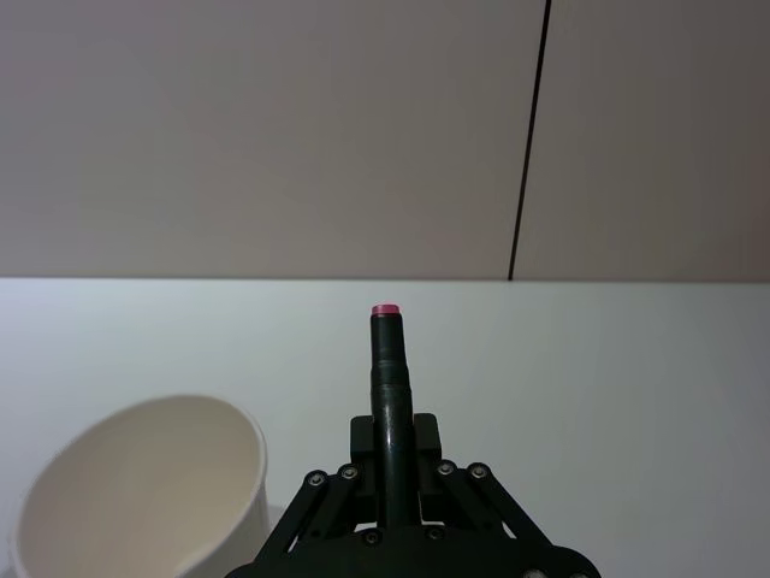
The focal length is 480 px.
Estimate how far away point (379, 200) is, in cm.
43.9
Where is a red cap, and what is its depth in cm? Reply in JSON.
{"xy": [386, 307], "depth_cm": 18.4}
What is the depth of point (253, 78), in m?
0.381
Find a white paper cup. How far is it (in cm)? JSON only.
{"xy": [153, 494], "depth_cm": 22.6}
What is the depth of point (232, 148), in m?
0.416
